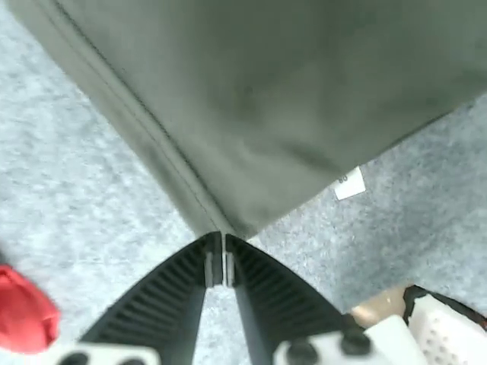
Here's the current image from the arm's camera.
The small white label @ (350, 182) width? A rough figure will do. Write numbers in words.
seventeen millimetres
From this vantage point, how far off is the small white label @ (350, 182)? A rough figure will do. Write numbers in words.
one hundred ninety-one millimetres
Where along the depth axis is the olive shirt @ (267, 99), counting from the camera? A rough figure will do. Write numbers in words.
one hundred sixty-one millimetres
